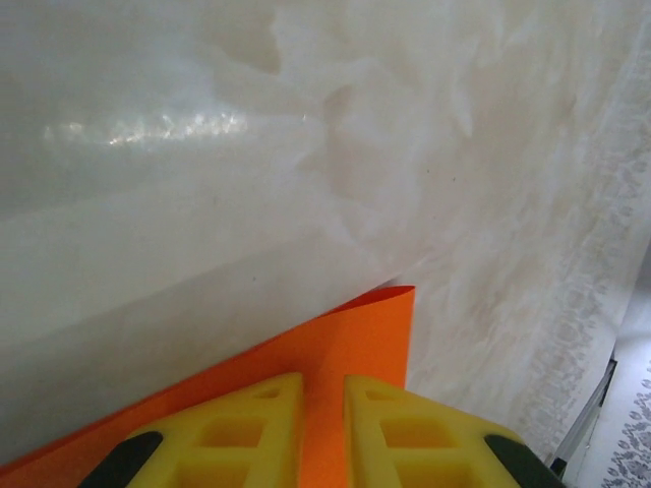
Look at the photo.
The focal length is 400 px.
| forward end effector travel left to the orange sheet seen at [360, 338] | 0.013 m |
